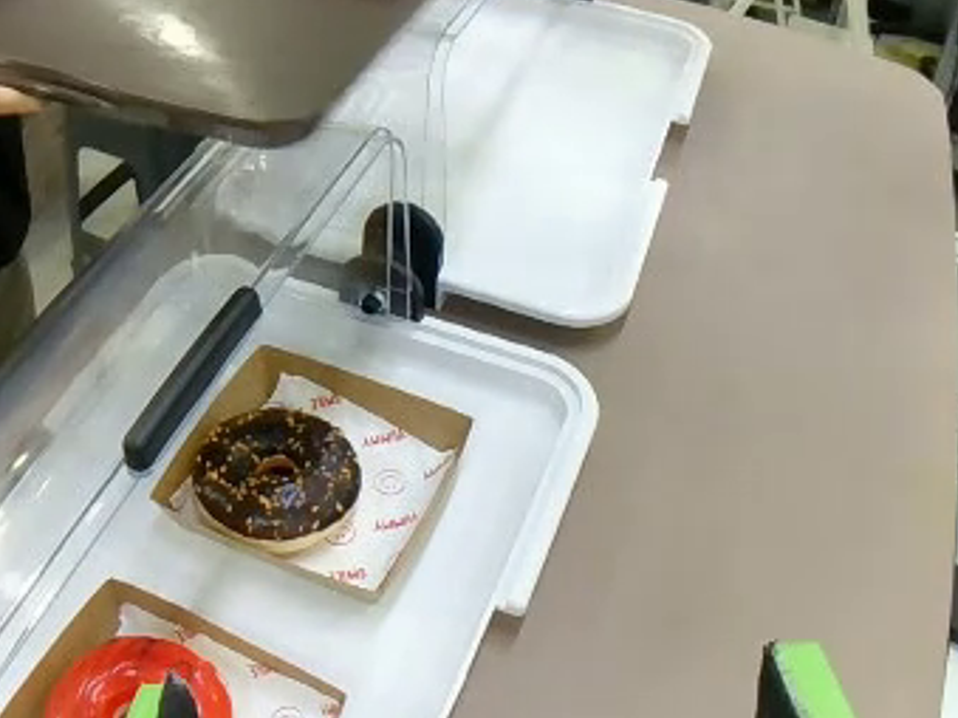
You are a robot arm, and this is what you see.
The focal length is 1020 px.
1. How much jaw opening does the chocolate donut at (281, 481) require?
Just about 9.3 cm.
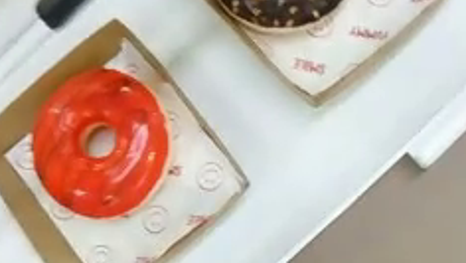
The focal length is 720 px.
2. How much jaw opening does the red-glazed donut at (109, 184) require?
Just about 8.8 cm.
